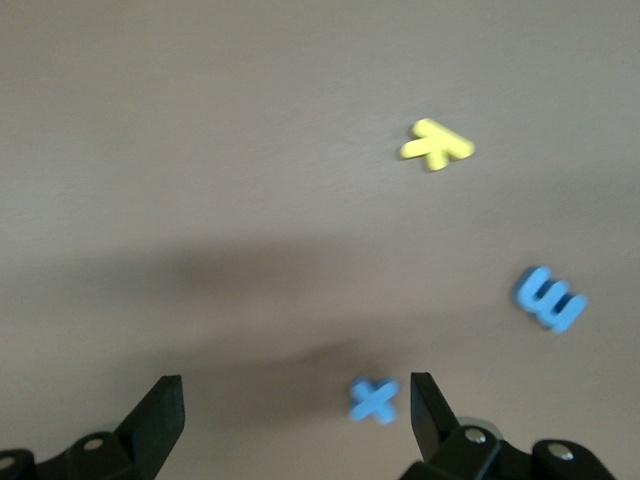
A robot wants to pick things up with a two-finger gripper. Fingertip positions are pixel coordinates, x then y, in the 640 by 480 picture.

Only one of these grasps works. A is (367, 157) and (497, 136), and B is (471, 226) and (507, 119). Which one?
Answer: A

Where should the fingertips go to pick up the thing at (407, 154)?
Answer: [[415, 186], [453, 115]]

